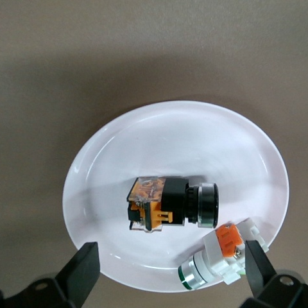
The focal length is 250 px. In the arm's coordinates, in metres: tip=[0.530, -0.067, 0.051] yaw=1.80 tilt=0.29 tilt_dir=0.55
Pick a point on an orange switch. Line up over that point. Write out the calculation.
Orange switch: at (173, 204)
Where the gripper would land: (170, 223)
Offset right in the image ≈ 0.003 m
Offset up in the image ≈ 0.015 m
Image right, in the arm's axes = (cos(yaw), sin(yaw)) = (cos(1.80), sin(1.80)) = (-0.227, 0.974)
Image up, in the arm's axes = (-sin(yaw), cos(yaw)) = (-0.974, -0.227)
Move = offset right · image right + offset up · image up = 0.003 · (-0.227, 0.974) + 0.015 · (-0.974, -0.227) = (-0.015, 0.000) m
Target = tip + move = (0.530, -0.067) + (-0.015, 0.000) = (0.515, -0.067) m
Length of the move = √((-0.015)² + 0.000²) = 0.015 m
Lined up to begin with (within 0.02 m)? 0.015 < 0.02, so yes
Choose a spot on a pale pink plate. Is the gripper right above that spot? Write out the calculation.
Pale pink plate: at (174, 135)
Where the gripper would land: (170, 223)
Offset right in the image ≈ 0.007 m
Offset up in the image ≈ 0.057 m
Image right, in the arm's axes = (cos(yaw), sin(yaw)) = (cos(1.80), sin(1.80)) = (-0.227, 0.974)
Image up, in the arm's axes = (-sin(yaw), cos(yaw)) = (-0.974, -0.227)
Move = offset right · image right + offset up · image up = 0.007 · (-0.227, 0.974) + 0.057 · (-0.974, -0.227) = (-0.057, -0.006) m
Target = tip + move = (0.530, -0.067) + (-0.057, -0.006) = (0.473, -0.073) m
Length of the move = √((-0.057)² + (-0.006)²) = 0.057 m
Lined up (within 0.02 m)? 0.057 ≥ 0.02, so no
